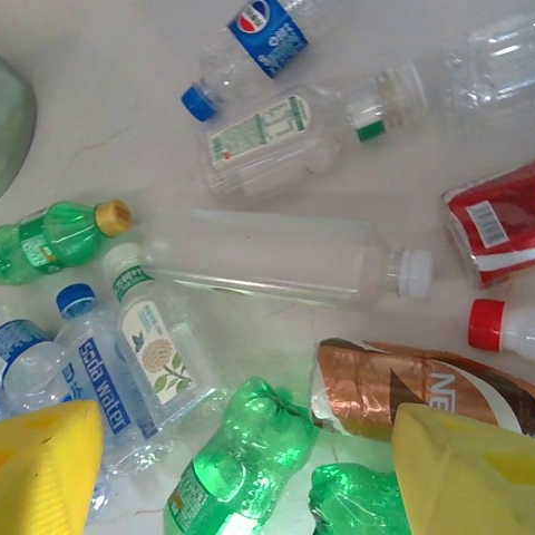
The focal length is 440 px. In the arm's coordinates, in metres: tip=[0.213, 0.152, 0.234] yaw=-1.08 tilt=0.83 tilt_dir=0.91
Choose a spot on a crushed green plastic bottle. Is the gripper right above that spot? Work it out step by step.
Crushed green plastic bottle: at (353, 498)
Going straight down, the gripper lands at: (368, 403)
Error right in the image: about -0.013 m
Error up in the image: about -0.049 m
Image right, in the arm's axes = (cos(yaw), sin(yaw)) = (cos(-1.08), sin(-1.08)) = (0.471, -0.882)
Image up, in the arm's axes = (-sin(yaw), cos(yaw)) = (0.882, 0.471)
Move = error right * image right + error up * image up = -0.013 * (0.471, -0.882) + (-0.049) * (0.882, 0.471) = (-0.049, -0.012) m
Target = tip + move = (0.213, 0.152) + (-0.049, -0.012) = (0.164, 0.140) m
Length of the move = sqrt((-0.049)^2 + (-0.012)^2) = 0.050 m
Lined up (within 0.02 m)? 0.050 >= 0.02, so no
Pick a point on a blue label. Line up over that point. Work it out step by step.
Blue label: at (17, 334)
Going straight down, the gripper lands at: (368, 403)
Error right in the image: about -0.298 m
Error up in the image: about 0.053 m
Image right, in the arm's axes = (cos(yaw), sin(yaw)) = (cos(-1.08), sin(-1.08)) = (0.471, -0.882)
Image up, in the arm's axes = (-sin(yaw), cos(yaw)) = (0.882, 0.471)
Move = error right * image right + error up * image up = -0.298 * (0.471, -0.882) + 0.053 * (0.882, 0.471) = (-0.094, 0.288) m
Target = tip + move = (0.213, 0.152) + (-0.094, 0.288) = (0.119, 0.440) m
Length of the move = sqrt((-0.094)^2 + 0.288^2) = 0.303 m
Lined up before the move (within 0.02 m)? 0.303 >= 0.02, so no
